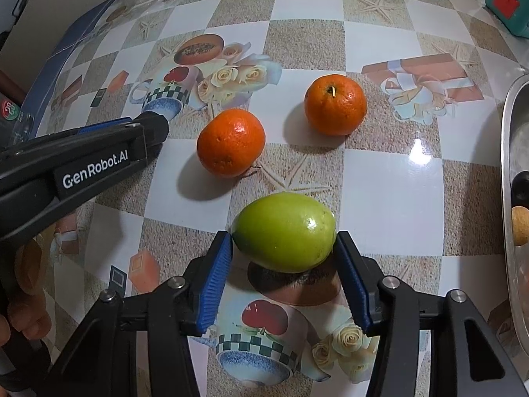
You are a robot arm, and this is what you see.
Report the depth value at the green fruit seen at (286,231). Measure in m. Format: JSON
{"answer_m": 0.099}

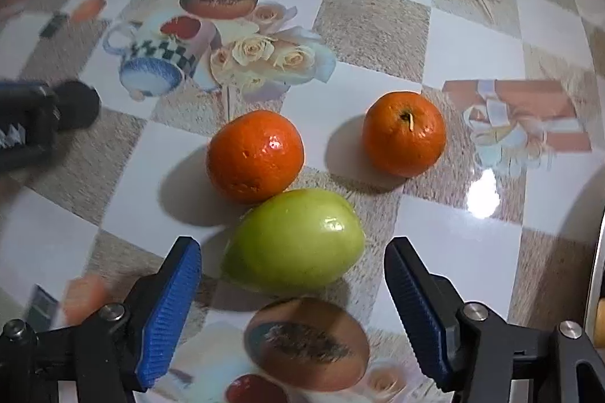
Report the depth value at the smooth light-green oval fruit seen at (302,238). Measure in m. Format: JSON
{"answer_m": 0.113}

